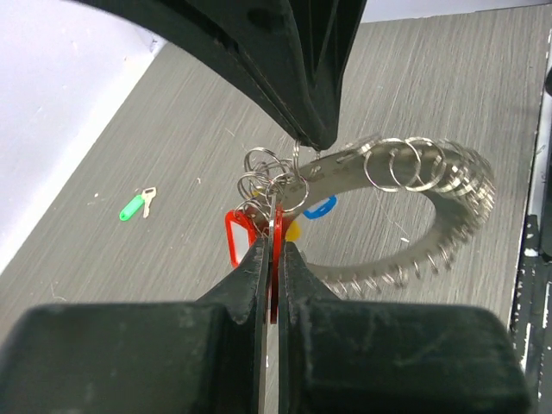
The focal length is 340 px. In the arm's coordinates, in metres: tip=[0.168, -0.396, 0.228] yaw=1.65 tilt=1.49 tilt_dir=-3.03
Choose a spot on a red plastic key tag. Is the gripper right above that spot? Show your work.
Red plastic key tag: pixel (240, 232)
Where the gripper would land: (357, 346)
Error right in the picture ≈ -0.023 m
Error up in the picture ≈ 0.018 m
Picture right, in the arm's axes = (cos(yaw), sin(yaw)) = (cos(1.65), sin(1.65)) = (-0.079, 0.997)
Picture up, in the arm's axes = (-sin(yaw), cos(yaw)) = (-0.997, -0.079)
Move = error right · picture right + error up · picture up = -0.023 · (-0.079, 0.997) + 0.018 · (-0.997, -0.079) = (-0.016, -0.024) m
Goal = tip + move = (0.168, -0.396) + (-0.016, -0.024) = (0.152, -0.420) m
Length of the move = √((-0.016)² + (-0.024)²) = 0.029 m
Lined up (within 0.02 m)? 0.029 ≥ 0.02, so no
